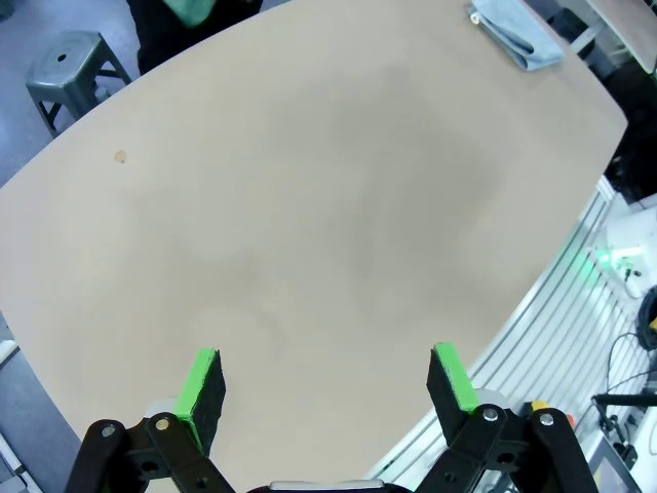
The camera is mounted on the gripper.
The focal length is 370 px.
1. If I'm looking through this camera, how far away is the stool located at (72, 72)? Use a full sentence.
The stool located at (72, 72) appears at a camera distance of 89.5 centimeters.
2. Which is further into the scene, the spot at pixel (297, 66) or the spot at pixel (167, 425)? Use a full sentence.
Ranking the spot at pixel (297, 66) and the spot at pixel (167, 425) by depth, the farther comes out as the spot at pixel (297, 66).
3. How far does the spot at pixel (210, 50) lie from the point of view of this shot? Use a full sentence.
The distance from the camera to the spot at pixel (210, 50) comes out to 47.6 centimeters.
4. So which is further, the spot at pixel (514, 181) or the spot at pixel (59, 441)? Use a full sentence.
Comparing the spot at pixel (59, 441) and the spot at pixel (514, 181), the more distant object is the spot at pixel (59, 441).
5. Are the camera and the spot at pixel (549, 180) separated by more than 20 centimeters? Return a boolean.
true
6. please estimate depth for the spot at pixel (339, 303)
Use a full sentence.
The z-distance from the camera to the spot at pixel (339, 303) is 42.8 centimeters.
